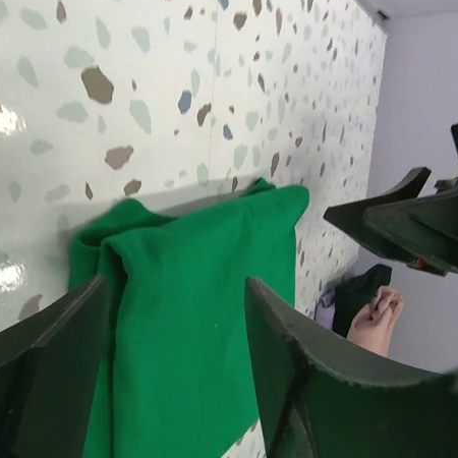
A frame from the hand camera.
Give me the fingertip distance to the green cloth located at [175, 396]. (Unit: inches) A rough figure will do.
Roughly 5 in

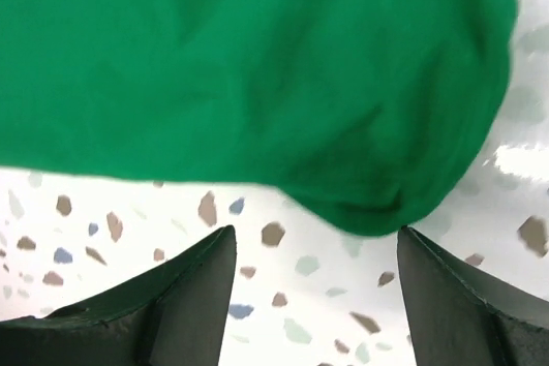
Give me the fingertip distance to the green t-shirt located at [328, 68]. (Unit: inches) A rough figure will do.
Roughly 3 in

